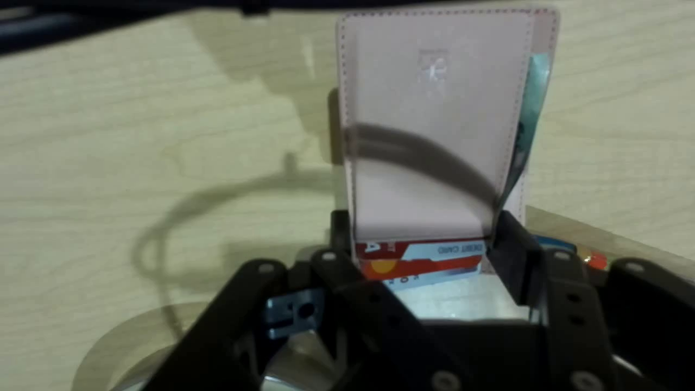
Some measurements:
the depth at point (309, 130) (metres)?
It's about 0.212 m away.
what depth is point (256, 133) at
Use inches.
Estimated at 8.4 in.
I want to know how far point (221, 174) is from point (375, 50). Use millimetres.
Straight line: 126 mm.
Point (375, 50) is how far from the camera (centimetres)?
12.9 cm from the camera.
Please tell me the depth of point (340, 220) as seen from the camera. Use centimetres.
Roughly 15.0 cm.
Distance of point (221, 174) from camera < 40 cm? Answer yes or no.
yes
